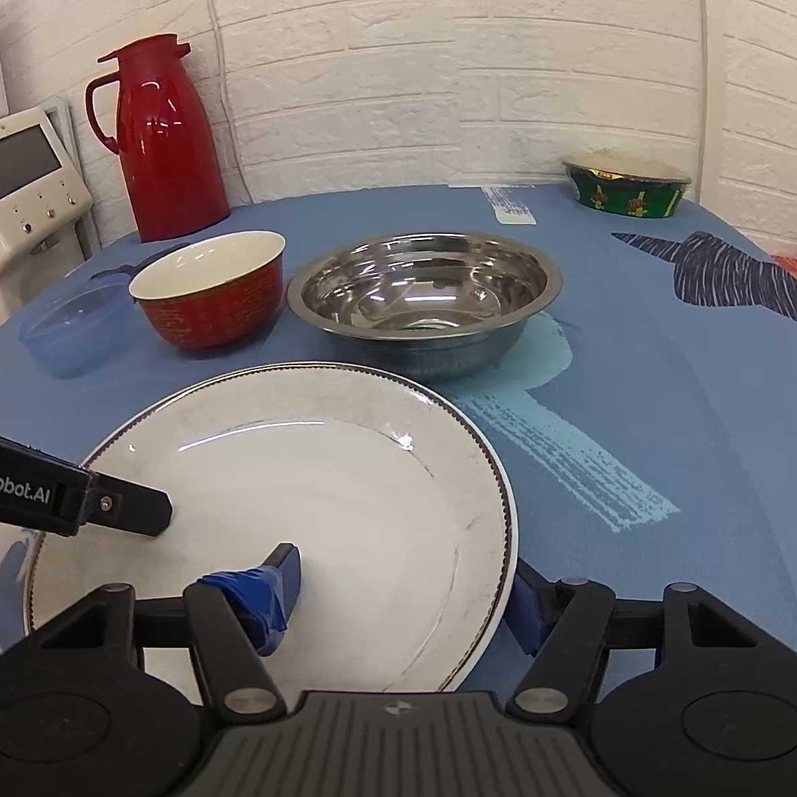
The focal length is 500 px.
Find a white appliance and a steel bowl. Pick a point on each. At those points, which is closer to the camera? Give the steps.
White appliance: pixel (17, 184), depth ≈ 48.9 cm
Steel bowl: pixel (435, 305), depth ≈ 29.2 cm
Compare the depths: 29.2 < 48.9
Closer to the camera: steel bowl
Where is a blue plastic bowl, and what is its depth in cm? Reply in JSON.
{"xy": [80, 329], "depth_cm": 28.5}
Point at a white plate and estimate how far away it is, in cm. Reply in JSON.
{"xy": [354, 464], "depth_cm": 17.6}
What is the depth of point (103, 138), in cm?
49.9
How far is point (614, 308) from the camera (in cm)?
30.8
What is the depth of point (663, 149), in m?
0.545
